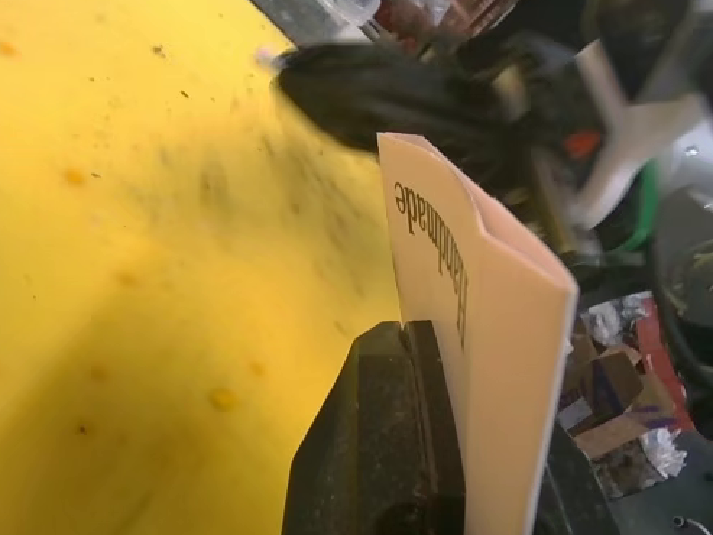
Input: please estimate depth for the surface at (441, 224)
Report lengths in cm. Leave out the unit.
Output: 7.6
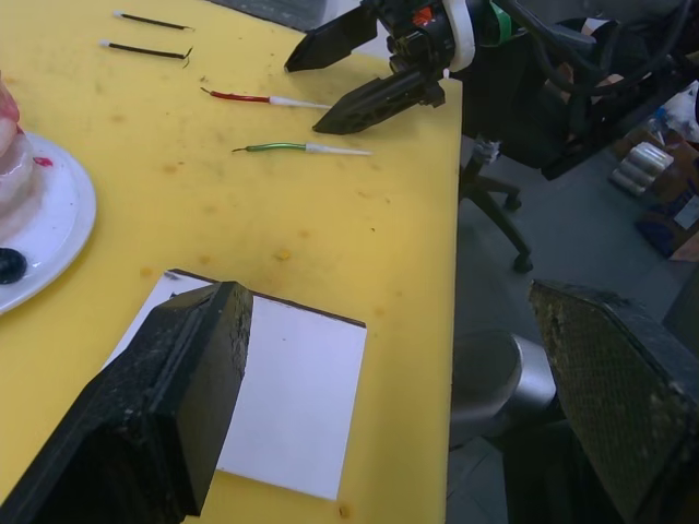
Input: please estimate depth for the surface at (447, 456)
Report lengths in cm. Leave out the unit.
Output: 16.8
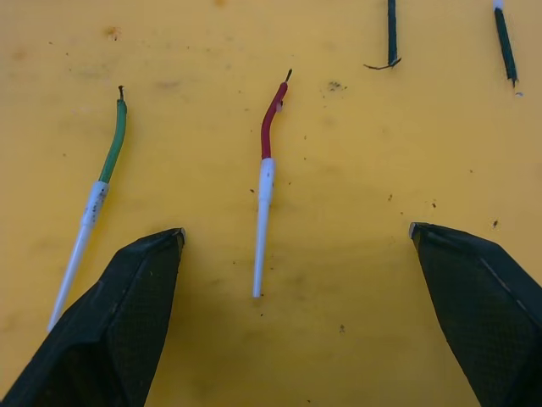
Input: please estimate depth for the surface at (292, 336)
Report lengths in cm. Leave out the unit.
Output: 9.4
